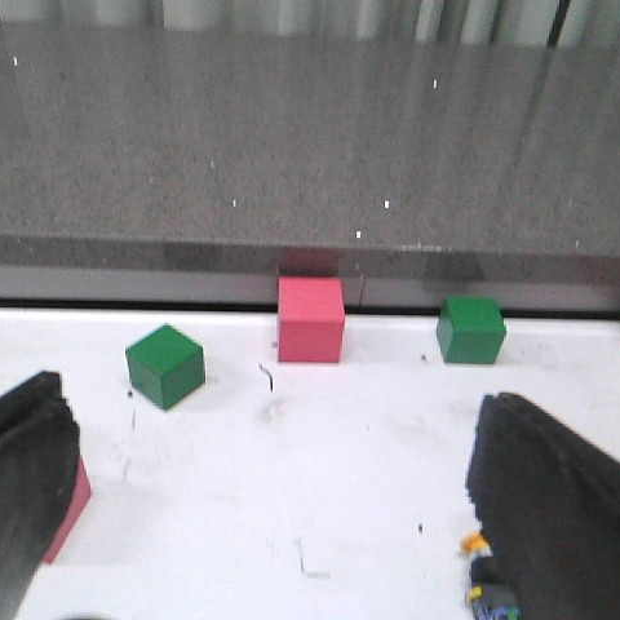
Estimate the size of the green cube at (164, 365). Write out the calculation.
Real span ≈ 6.8 cm
Endpoints: (136, 387), (196, 342)
Apparent span = √((196 - 136)² + (387 - 342)²) = 75 px
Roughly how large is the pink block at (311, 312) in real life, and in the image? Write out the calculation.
Real span ≈ 8.0 cm
Endpoints: (311, 278), (311, 362)
Apparent span = 362 - 278 = 84 px
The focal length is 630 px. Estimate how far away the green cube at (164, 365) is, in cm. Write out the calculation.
Distance = focal length · real span / apparent span = 630 · 6.8 / 75 = 57.1 cm
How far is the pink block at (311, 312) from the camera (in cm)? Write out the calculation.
Distance = focal length · real span / apparent span = 630 · 8.0 / 84 = 60.0 cm
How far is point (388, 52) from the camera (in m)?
1.046
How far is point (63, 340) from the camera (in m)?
0.616
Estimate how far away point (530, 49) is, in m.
1.088
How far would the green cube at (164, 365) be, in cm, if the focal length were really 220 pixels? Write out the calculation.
Distance = focal length · real span / apparent span = 220 · 6.8 / 75 = 19.9 cm
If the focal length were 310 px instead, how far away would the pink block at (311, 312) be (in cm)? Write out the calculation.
Distance = focal length · real span / apparent span = 310 · 8.0 / 84 = 29.5 cm
